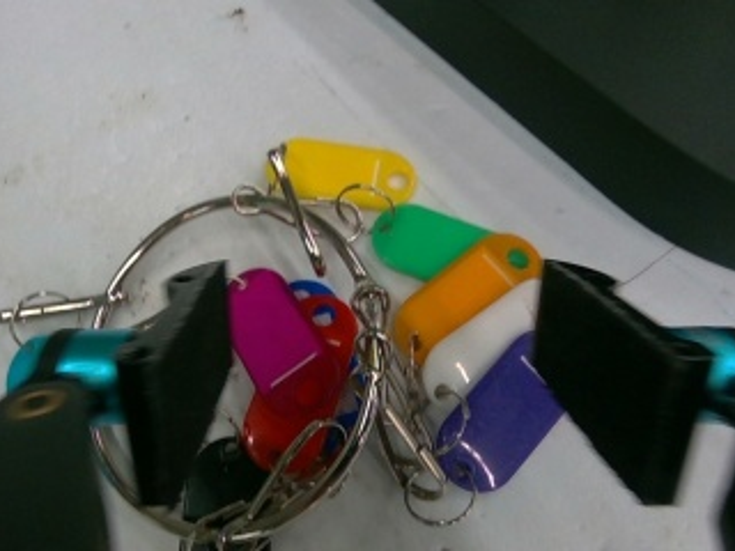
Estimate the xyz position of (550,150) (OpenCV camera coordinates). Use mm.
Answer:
(59, -41, 166)

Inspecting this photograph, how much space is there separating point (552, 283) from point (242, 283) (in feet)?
0.272

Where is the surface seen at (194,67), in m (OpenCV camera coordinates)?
(-0.064, -0.077, 0.178)

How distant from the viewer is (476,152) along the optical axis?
0.165 m

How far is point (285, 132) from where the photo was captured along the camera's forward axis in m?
0.168

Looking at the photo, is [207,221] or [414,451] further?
[207,221]

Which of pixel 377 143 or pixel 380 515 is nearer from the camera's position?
pixel 380 515

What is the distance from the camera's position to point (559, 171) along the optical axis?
163 mm

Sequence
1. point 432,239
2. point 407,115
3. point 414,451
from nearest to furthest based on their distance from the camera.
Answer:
point 414,451, point 432,239, point 407,115

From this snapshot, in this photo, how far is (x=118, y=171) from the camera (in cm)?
16.2

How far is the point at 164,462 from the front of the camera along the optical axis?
6.5 centimetres

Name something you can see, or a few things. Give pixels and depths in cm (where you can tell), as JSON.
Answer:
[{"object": "white tag", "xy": [474, 334], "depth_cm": 13.3}, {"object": "magenta tag", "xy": [272, 327], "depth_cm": 13.3}, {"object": "metal ring", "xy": [189, 230]}, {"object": "yellow tag", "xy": [341, 171], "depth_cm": 15.9}]

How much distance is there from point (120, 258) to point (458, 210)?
106 mm

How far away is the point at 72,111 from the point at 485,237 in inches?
5.91

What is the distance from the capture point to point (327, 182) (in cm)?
15.7

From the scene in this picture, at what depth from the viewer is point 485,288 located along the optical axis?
13.9 centimetres

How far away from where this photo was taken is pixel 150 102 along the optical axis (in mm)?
173

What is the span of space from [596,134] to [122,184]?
148 mm
